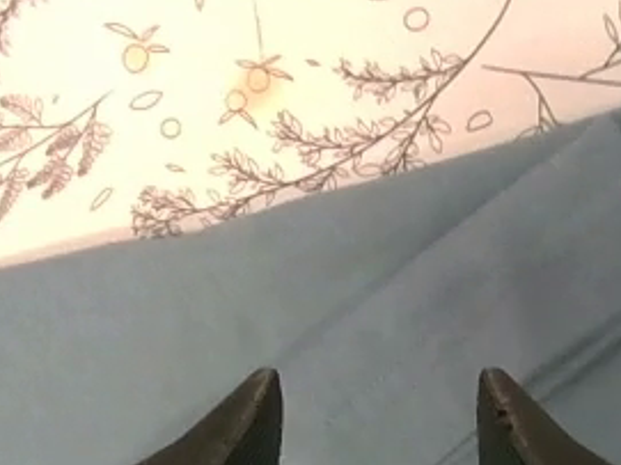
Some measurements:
i need the depth for the spot at pixel (514, 120)
Options: 22 centimetres | 6 centimetres | 11 centimetres
22 centimetres
Does the spot at pixel (95, 310) or the spot at pixel (470, 278) sit farther from the camera?
Options: the spot at pixel (95, 310) | the spot at pixel (470, 278)
the spot at pixel (95, 310)
Find out if the spot at pixel (198, 163) is farther than 10 centimetres from the camera
Options: Yes | No
Yes
Is the spot at pixel (33, 310) nearer to the camera than the spot at pixel (335, 46), or the other way round?
Options: the spot at pixel (33, 310) | the spot at pixel (335, 46)
the spot at pixel (335, 46)
Checking: how far is the spot at pixel (470, 278) from the spot at pixel (95, 310)?
Options: 12 centimetres | 24 centimetres
12 centimetres
